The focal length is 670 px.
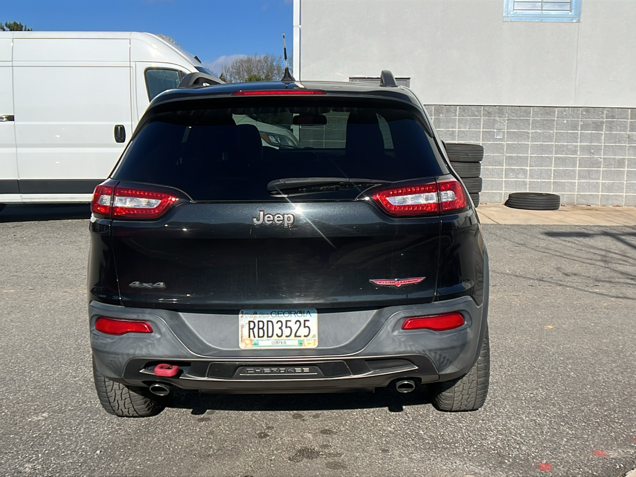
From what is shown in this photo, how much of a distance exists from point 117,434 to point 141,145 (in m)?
1.44

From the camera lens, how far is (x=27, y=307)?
5730 millimetres

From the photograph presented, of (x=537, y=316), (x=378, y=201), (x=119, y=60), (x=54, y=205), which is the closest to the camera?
(x=378, y=201)

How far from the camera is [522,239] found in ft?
29.6

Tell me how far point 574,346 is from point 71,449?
11.1 feet

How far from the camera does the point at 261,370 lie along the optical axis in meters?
2.79

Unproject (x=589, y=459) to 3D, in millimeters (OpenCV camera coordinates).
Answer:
(1246, 1017, 3092)

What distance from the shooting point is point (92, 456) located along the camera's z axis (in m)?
3.12

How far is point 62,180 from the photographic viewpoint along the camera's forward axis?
9.24 meters

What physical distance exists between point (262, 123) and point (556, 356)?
2637 millimetres

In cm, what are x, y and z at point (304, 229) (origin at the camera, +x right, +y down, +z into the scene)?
(-5, -4, 274)

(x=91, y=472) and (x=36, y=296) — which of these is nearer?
(x=91, y=472)

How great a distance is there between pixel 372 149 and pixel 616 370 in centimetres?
245

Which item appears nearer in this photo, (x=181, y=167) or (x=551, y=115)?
(x=181, y=167)

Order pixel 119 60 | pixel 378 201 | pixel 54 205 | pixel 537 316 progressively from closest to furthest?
pixel 378 201 → pixel 537 316 → pixel 119 60 → pixel 54 205

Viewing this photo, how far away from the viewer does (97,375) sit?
3.25 metres

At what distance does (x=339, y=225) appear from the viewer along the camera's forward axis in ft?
9.01

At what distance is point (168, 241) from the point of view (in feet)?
9.13

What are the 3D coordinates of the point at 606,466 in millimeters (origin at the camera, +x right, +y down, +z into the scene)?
(1297, 1027, 3029)

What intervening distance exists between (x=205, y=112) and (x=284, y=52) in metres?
1.82

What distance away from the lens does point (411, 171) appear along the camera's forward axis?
289 cm

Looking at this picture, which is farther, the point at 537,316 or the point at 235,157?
the point at 537,316

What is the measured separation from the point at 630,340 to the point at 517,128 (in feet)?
26.0
